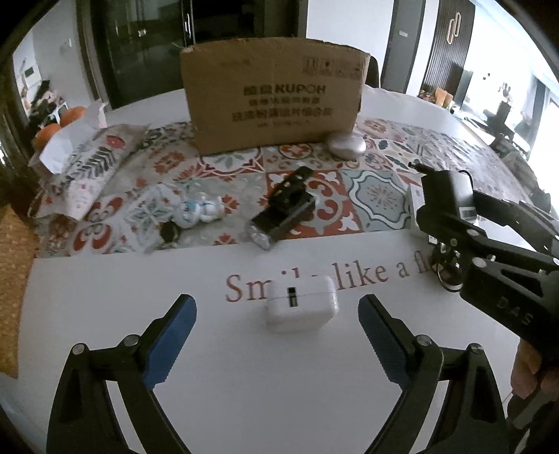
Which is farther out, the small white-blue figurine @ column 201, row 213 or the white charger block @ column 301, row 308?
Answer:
The small white-blue figurine.
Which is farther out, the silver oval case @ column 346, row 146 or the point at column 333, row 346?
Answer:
The silver oval case @ column 346, row 146.
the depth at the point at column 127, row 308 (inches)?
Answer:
Around 6.2in.
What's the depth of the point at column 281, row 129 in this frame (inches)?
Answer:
Around 10.5in.
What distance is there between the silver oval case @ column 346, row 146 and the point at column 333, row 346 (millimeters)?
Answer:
Around 242mm.
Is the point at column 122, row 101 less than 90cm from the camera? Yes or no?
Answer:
No.
